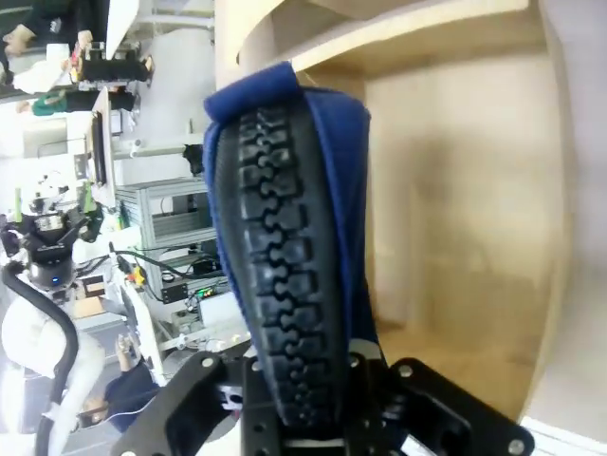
Which one's nearer, the point at (302, 286) or the point at (533, 18)?
Options: the point at (302, 286) | the point at (533, 18)
=> the point at (302, 286)
Give the 3D distance separating the point at (302, 286) and the point at (533, 18).
Options: 0.307 metres | 0.170 metres
=> 0.170 metres
camera to the point at (496, 319) distance pls
Options: 1.609 metres | 0.844 metres | 0.443 metres | 0.232 metres
=> 0.232 metres
From the camera's point of view, is the point at (544, 152) or the point at (311, 348) farther away?
Options: the point at (311, 348) | the point at (544, 152)
=> the point at (544, 152)
Determine whether the point at (342, 32) is located at a distance greater than 0.7 metres from the camera.
Options: Yes | No
=> No
Distance of the point at (554, 405) from the lens?
Options: 0.198 metres | 0.135 metres
=> 0.198 metres
What's the spatial distance between the point at (311, 348) and the point at (496, 319)?
Options: 0.218 metres | 0.343 metres
=> 0.218 metres
